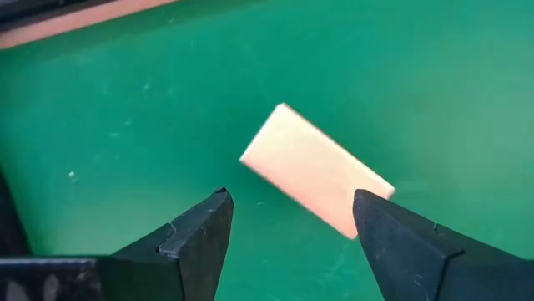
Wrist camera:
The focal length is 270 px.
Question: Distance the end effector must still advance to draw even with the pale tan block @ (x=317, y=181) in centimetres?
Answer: 1.6 centimeters.

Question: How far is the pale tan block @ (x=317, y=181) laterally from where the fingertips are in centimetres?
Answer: 1.2 centimeters to the right.

